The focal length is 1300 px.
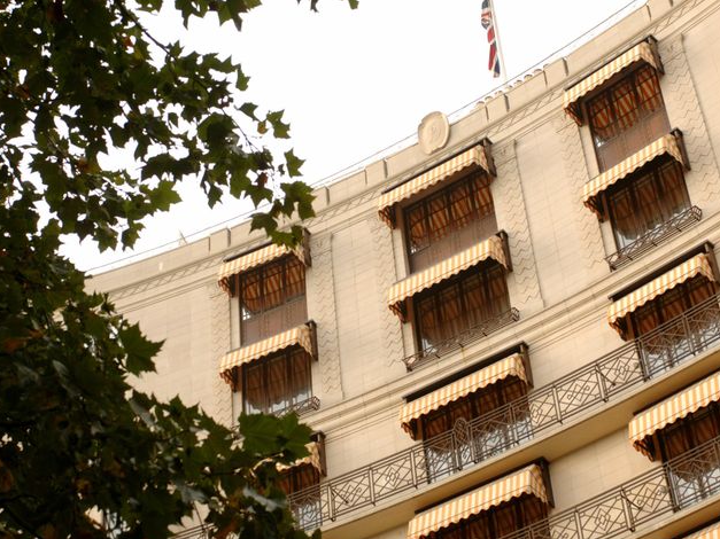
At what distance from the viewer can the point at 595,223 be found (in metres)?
25.6

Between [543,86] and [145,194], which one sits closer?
[145,194]

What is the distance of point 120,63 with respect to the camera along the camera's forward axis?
10101 millimetres

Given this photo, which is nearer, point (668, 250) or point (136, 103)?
point (136, 103)

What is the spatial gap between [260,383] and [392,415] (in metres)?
3.60

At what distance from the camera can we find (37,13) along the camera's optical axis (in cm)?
1024

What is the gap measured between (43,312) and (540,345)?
55.5ft

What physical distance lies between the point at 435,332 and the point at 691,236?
5826mm

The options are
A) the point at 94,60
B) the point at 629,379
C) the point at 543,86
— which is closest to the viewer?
the point at 94,60

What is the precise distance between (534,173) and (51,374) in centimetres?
2037

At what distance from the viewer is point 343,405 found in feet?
87.8

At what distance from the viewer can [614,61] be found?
86.2ft

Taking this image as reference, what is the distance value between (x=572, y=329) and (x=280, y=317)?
7.35 meters

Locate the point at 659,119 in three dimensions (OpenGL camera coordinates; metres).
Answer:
(5.97, 2.98, -25.93)

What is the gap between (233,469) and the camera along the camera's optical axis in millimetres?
7882

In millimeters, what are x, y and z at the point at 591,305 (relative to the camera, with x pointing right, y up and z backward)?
(4389, -684, -24667)

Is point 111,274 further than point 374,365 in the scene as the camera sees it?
Yes

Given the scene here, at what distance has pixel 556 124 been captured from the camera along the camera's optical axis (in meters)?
27.5

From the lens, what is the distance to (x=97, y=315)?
9.59 metres

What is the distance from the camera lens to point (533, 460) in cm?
2376

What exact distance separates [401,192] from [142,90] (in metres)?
18.2

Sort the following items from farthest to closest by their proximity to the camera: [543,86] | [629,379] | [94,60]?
[543,86]
[629,379]
[94,60]

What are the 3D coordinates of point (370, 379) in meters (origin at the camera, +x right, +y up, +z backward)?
(0.21, -2.26, -26.96)
